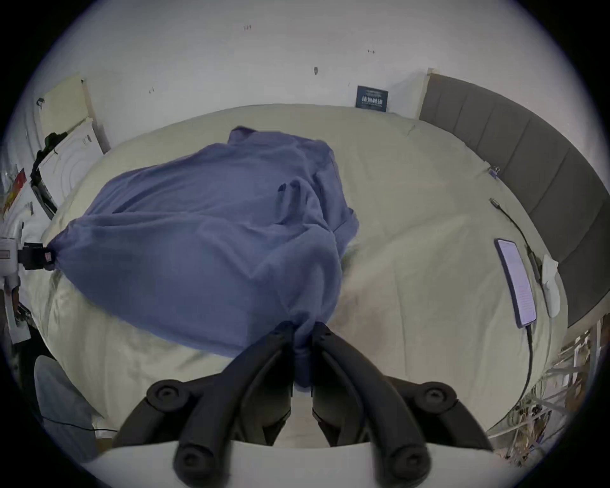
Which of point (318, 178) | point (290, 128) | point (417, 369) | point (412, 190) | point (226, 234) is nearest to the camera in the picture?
point (417, 369)

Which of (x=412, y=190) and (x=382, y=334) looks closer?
(x=382, y=334)

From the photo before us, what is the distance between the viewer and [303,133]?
14.89 inches

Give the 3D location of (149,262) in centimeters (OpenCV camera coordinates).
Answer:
(-18.1, 2.1, 15.8)

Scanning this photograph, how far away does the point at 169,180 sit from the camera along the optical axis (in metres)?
0.255

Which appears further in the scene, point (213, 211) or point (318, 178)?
point (318, 178)

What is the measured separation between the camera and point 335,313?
0.150 m

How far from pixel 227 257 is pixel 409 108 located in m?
1.179

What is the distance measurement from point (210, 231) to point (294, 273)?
107 mm

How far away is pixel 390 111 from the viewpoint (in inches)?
30.22

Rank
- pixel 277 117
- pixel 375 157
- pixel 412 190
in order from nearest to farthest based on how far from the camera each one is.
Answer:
pixel 412 190
pixel 375 157
pixel 277 117

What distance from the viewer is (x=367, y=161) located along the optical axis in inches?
11.86

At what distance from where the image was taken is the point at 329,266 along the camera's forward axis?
0.138 m

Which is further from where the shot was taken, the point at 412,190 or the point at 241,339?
the point at 412,190

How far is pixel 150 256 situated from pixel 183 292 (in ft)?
0.245

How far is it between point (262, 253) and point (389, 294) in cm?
12.8

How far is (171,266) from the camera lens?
0.158 m

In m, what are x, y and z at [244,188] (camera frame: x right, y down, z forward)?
(-0.082, -0.075, 0.229)

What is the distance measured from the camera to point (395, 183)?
263mm

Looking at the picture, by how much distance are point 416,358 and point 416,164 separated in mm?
358

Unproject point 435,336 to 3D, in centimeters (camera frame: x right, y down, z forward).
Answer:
(12.8, 9.0, 13.2)

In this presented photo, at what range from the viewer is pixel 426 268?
0.577 feet

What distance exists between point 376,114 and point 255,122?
0.520 meters
